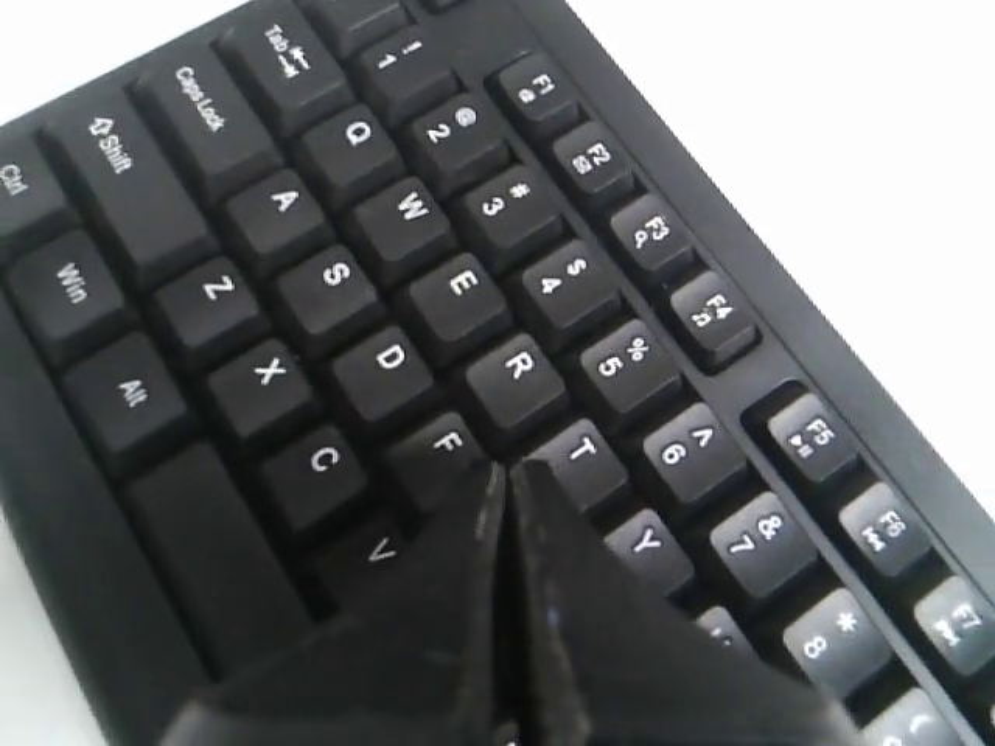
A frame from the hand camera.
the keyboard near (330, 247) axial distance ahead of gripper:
39 mm.
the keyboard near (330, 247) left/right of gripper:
Left.
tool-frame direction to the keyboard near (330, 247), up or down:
Up.
